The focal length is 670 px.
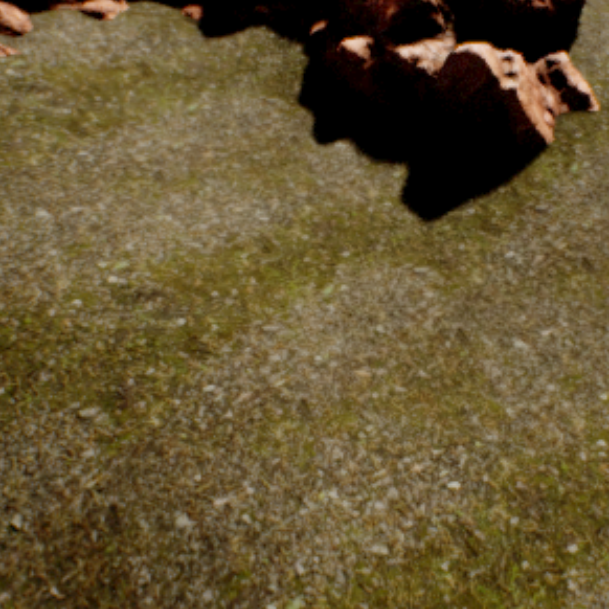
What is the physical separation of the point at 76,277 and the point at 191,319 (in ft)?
3.63

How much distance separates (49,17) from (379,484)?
22.7ft

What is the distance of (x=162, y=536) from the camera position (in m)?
4.97

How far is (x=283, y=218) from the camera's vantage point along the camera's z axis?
6734 mm

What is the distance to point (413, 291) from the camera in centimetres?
607

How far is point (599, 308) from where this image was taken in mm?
5803

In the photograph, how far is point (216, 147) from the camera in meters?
7.42

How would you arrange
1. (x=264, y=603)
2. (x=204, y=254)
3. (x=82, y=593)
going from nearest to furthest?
(x=264, y=603)
(x=82, y=593)
(x=204, y=254)

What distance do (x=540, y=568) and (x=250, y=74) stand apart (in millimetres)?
6429

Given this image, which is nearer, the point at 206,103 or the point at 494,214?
the point at 494,214

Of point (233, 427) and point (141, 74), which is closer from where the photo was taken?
point (233, 427)

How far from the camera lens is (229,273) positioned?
246 inches

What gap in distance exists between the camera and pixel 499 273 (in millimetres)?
6148

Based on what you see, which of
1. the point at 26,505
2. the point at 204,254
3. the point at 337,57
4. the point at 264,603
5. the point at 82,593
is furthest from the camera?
the point at 337,57

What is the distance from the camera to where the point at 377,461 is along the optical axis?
512 cm

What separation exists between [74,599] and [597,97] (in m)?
6.93

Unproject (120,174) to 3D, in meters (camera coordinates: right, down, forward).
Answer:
(-1.79, -1.34, 7.10)

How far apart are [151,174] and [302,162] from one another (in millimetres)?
1545

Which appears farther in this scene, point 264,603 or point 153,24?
point 153,24

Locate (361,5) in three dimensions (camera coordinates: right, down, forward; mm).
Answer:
(692, -3543, 7657)

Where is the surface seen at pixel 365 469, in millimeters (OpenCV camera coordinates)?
(490, 1218, 5094)

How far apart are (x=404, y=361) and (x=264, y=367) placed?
116cm

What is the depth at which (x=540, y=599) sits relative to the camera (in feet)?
14.8
